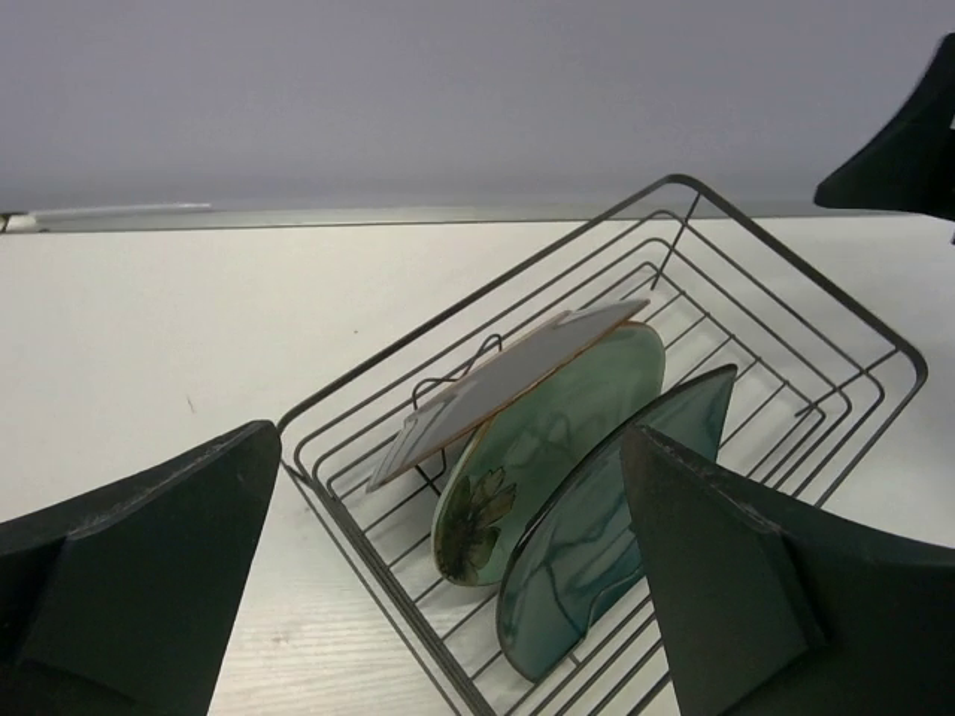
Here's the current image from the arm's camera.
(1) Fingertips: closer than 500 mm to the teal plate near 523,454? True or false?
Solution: true
